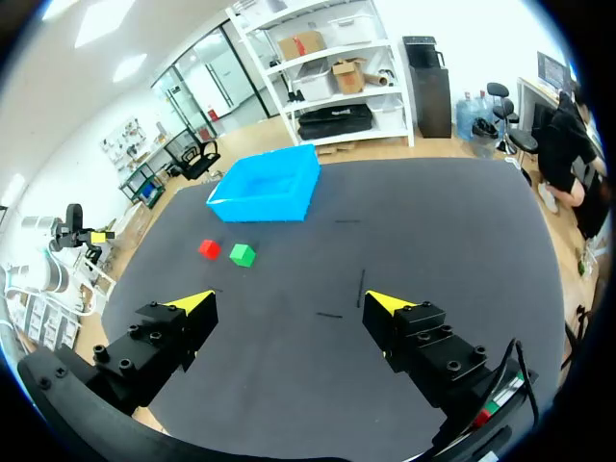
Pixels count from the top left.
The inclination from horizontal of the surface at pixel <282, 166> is 85 deg.
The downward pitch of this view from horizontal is 47 deg.
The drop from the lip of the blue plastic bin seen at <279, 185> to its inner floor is 0.070 meters.
